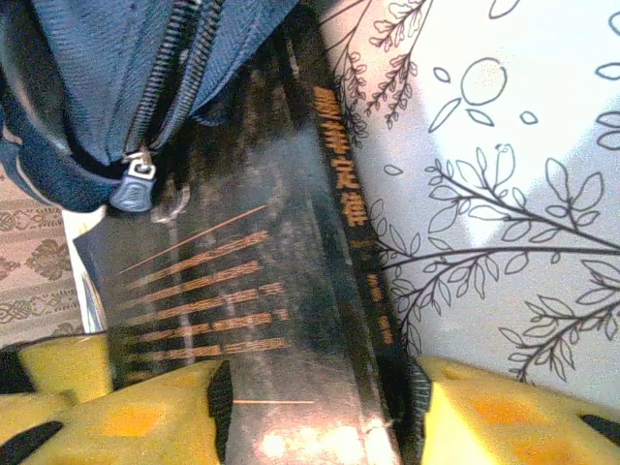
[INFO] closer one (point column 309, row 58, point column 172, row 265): point column 309, row 58
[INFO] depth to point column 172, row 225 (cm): 14
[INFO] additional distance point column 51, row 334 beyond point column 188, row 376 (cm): 53
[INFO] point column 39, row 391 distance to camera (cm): 18
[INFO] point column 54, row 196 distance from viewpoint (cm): 17
